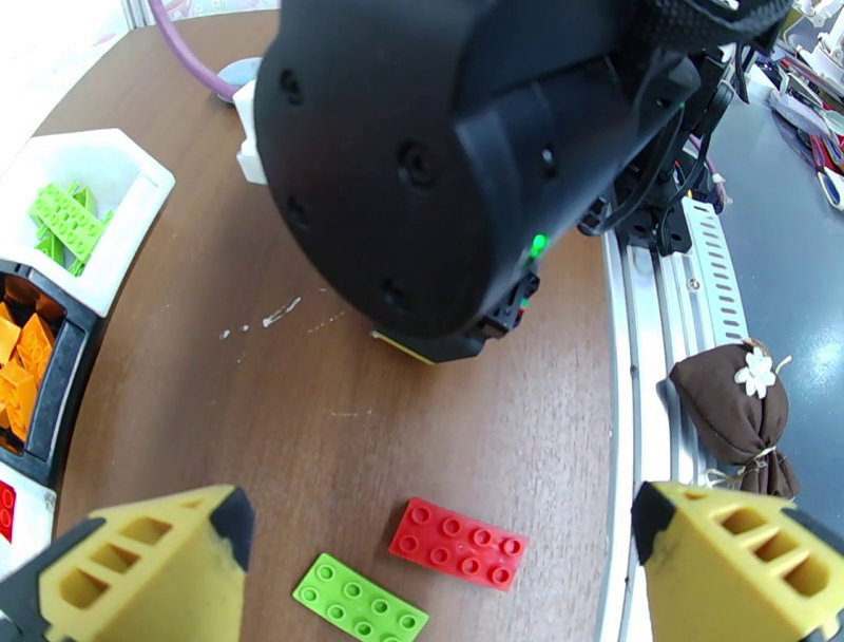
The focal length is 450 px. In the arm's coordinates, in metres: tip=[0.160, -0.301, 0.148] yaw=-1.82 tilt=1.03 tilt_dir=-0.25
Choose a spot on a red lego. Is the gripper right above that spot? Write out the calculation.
Red lego: pixel (459, 542)
Spot straight below the gripper: (432, 536)
Offset right in the picture ≈ 0.013 m
Offset up in the picture ≈ -0.003 m
Picture right, in the arm's axes = (cos(yaw), sin(yaw)) = (cos(-1.82), sin(-1.82)) = (-0.247, -0.969)
Picture up, in the arm's axes = (-sin(yaw), cos(yaw)) = (0.969, -0.247)
Move = offset right · picture right + offset up · picture up = 0.013 · (-0.247, -0.969) + (-0.003) · (0.969, -0.247) = (-0.006, -0.012) m
Target = tip + move = (0.160, -0.301) + (-0.006, -0.012) = (0.154, -0.313) m
Distance to move = √((-0.006)² + (-0.012)²) = 0.013 m
Lined up (within 0.02 m)? 0.013 < 0.02, so yes
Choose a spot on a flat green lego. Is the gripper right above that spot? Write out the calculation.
Flat green lego: pixel (362, 600)
Spot straight below the gripper: (432, 536)
Offset right in the picture ≈ -0.035 m
Offset up in the picture ≈ -0.036 m
Picture right, in the arm's axes = (cos(yaw), sin(yaw)) = (cos(-1.82), sin(-1.82)) = (-0.247, -0.969)
Picture up, in the arm's axes = (-sin(yaw), cos(yaw)) = (0.969, -0.247)
Move = offset right · picture right + offset up · picture up = -0.035 · (-0.247, -0.969) + (-0.036) · (0.969, -0.247) = (-0.026, 0.043) m
Target = tip + move = (0.160, -0.301) + (-0.026, 0.043) = (0.134, -0.258) m
Distance to move = √((-0.026)² + 0.043²) = 0.050 m
Lined up (within 0.02 m)? 0.050 ≥ 0.02, so no
